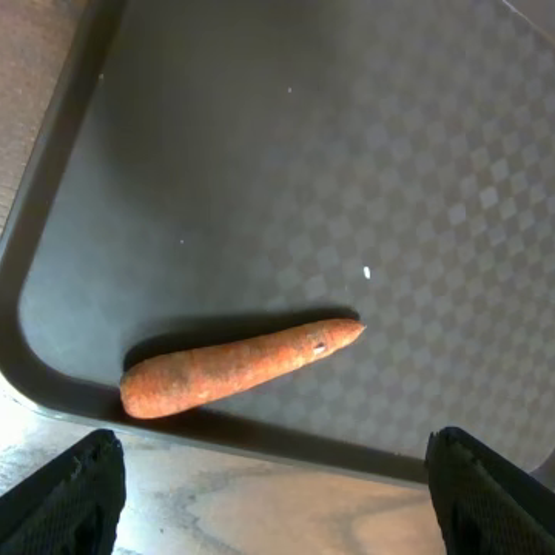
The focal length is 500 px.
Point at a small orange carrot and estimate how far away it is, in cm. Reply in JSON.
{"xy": [181, 380], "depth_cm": 23.0}
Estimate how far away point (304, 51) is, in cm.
24.6
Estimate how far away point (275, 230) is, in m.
0.259
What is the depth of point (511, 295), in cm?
32.8
